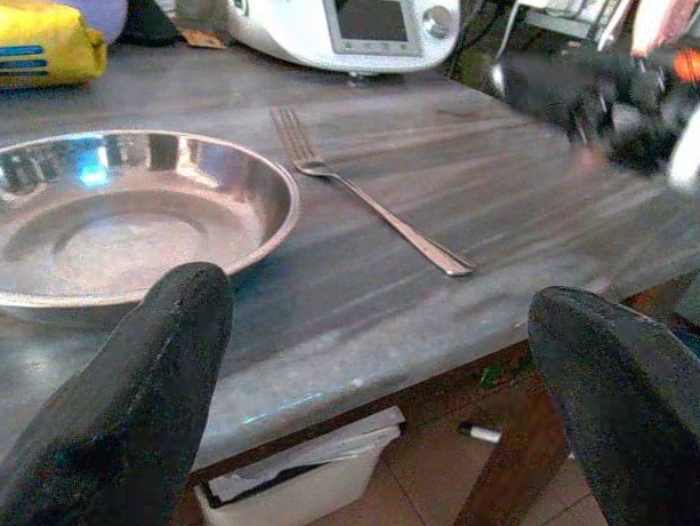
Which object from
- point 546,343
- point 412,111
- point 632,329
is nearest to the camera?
point 632,329

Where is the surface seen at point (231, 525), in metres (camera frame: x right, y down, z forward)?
(-0.174, 0.383, 0.666)

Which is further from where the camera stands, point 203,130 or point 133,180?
point 203,130

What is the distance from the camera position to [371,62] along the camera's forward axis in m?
0.529

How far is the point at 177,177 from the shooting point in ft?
0.865

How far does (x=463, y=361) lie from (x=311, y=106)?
32.0 cm

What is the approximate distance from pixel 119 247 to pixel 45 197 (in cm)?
4.9

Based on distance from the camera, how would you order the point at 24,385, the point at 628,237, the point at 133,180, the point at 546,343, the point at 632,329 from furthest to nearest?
the point at 628,237
the point at 133,180
the point at 24,385
the point at 546,343
the point at 632,329

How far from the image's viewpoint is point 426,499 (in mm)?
881

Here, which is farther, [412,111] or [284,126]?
[412,111]

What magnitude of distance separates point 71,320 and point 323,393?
3.84 inches

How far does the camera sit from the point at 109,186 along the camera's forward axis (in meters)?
0.250

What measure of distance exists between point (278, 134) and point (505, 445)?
0.468 m

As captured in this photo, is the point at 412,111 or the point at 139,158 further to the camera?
the point at 412,111

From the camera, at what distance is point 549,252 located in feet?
0.902

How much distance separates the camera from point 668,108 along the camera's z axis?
0.211 m

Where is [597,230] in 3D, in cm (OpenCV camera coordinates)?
(16.5, -2.2, 30.5)

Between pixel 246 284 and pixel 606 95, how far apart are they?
0.203m

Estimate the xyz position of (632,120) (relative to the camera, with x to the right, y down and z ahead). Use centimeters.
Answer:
(14.0, -7.1, 22.9)

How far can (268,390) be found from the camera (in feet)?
0.562

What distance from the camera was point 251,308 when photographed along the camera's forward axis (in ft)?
0.668

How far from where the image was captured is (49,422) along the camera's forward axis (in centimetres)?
5.6

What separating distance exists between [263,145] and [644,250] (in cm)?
27.5
